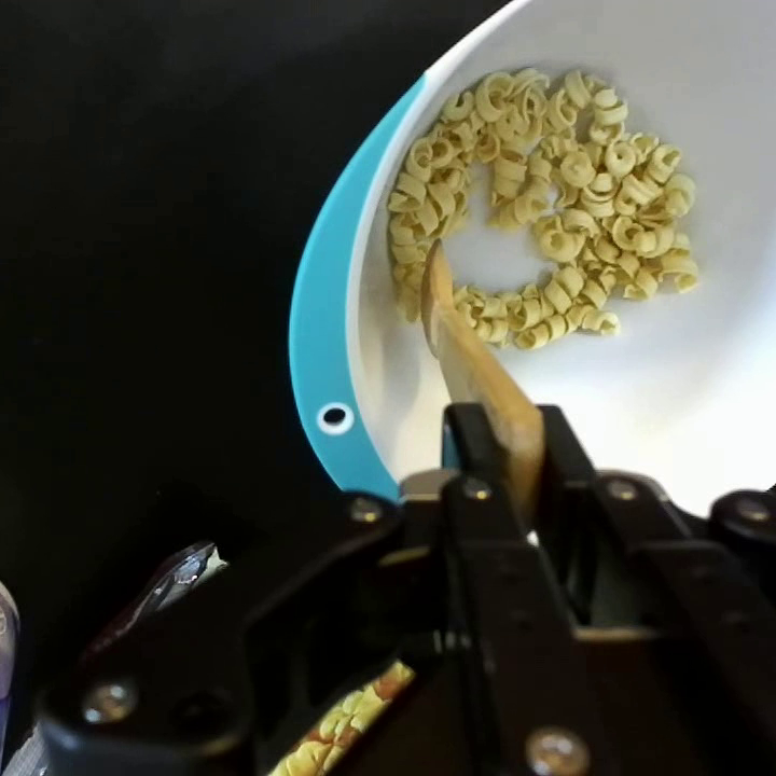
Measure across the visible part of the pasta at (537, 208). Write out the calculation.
Actual span ≈ 17.9 cm
Edge pixels: (388, 214), (694, 202)
Apparent span = sqrt((694 - 388)^2 + (214 - 202)^2) = 306 px
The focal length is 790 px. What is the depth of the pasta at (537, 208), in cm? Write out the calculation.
Depth = focal length * actual span / apparent span = 790 * 17.9 / 306 = 46.2 cm
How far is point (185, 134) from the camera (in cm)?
41.3
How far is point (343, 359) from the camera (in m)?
0.31
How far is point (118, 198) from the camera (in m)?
0.42
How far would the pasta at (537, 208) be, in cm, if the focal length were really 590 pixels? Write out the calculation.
Depth = focal length * actual span / apparent span = 590 * 17.9 / 306 = 34.5 cm
